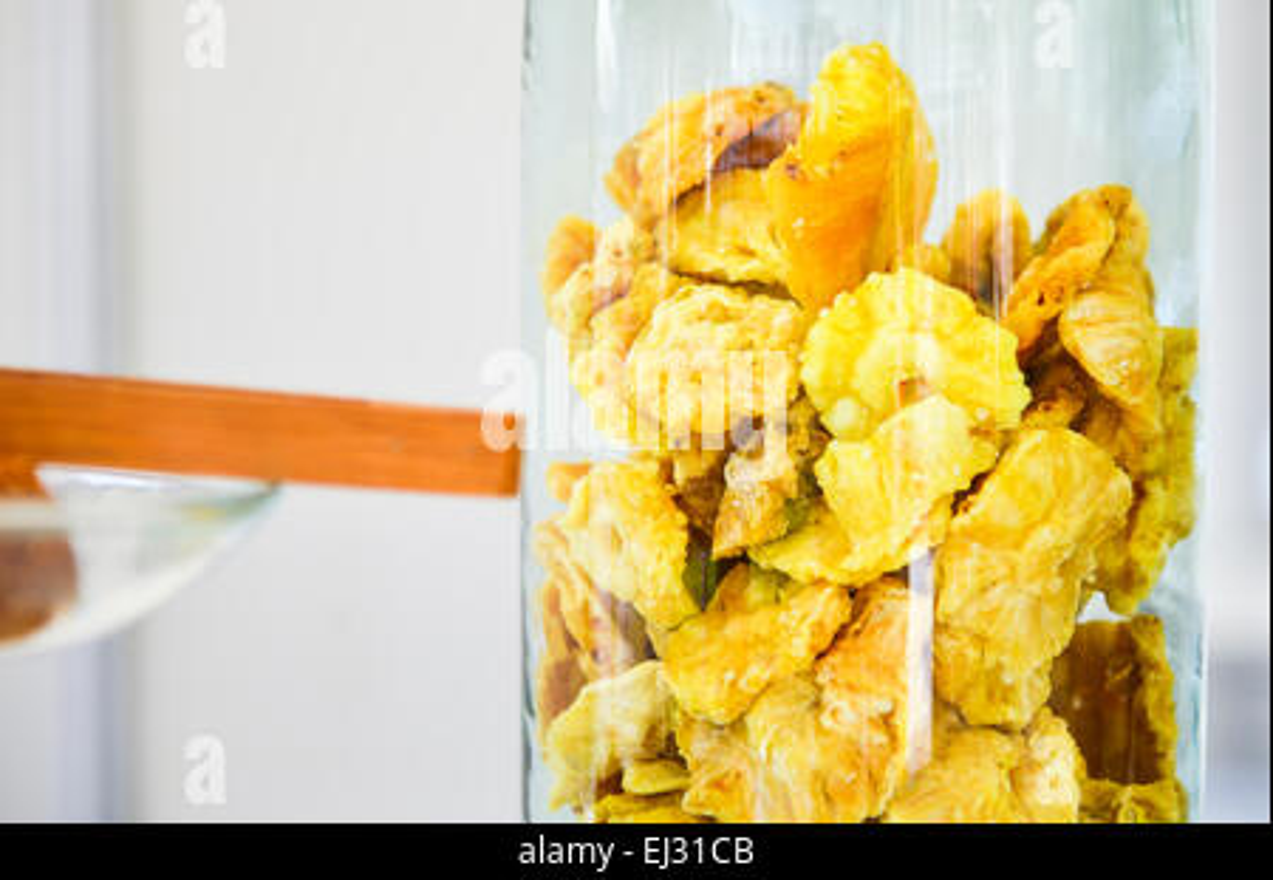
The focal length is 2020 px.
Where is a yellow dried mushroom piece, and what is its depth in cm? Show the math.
Location: (1022, 572)
Edge pixels: (966, 717), (1076, 434)
Apparent span = √((1076 − 966)² + (717 − 434)²) = 304 px
True span ≈ 4.7 cm
Depth = focal length × true span ÷ apparent span = 2020 × 4.7 ÷ 304 = 31.2 cm
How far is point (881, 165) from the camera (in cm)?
31.7
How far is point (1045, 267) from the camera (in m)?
0.322
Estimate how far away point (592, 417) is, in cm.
33.8
